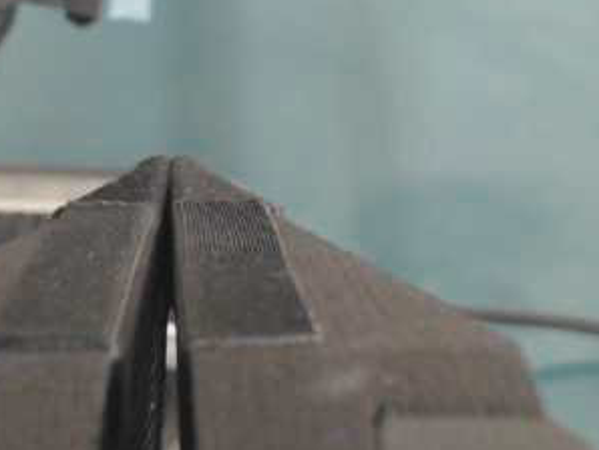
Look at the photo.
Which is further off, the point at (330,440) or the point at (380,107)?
point at (380,107)
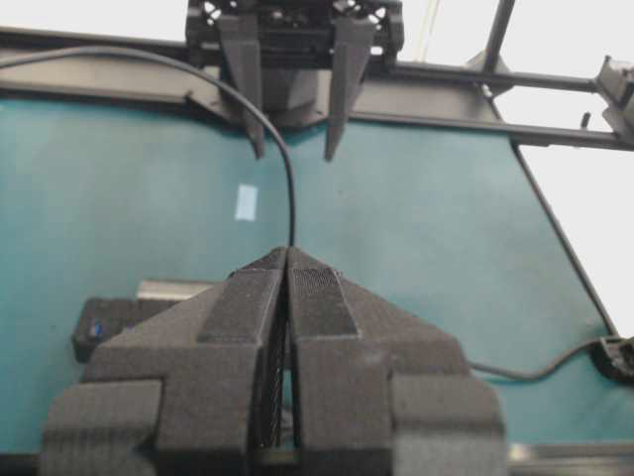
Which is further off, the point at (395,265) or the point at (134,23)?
point at (134,23)
